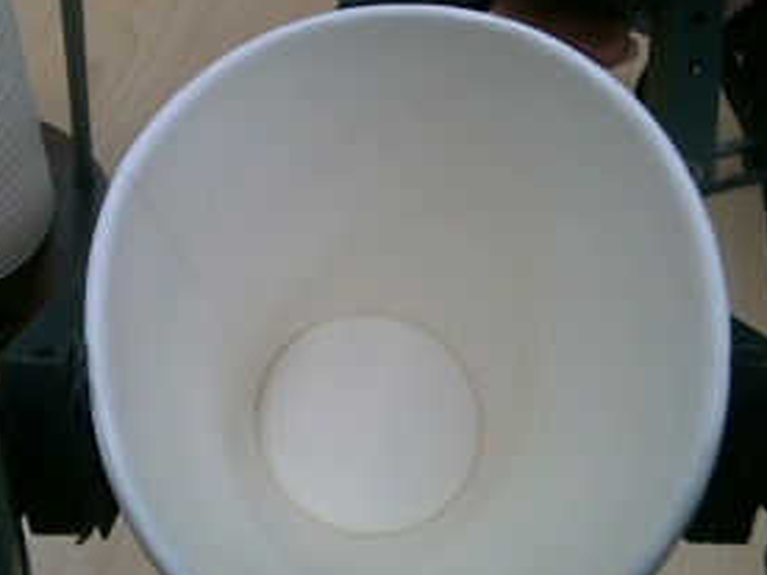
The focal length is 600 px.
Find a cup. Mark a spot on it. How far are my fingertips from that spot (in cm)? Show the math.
Where the fingertips would meet: at (355, 312), depth ≈ 11.2 cm
Cup: at (407, 320), depth ≈ 11.1 cm
Ahead = object depth - fingertip depth = 11.1 - 11.2 = -0.1 cm
Right of the fingertips ≈ 1.0 cm
Down from the fingertips ≈ 0.1 cm
Distance = √(ahead² + right² + down²) = √((-0.1)² + 1.0² + 0.1²) = 1.0 cm
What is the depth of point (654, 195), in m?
0.063
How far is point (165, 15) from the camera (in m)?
0.319
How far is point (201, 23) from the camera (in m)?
0.321
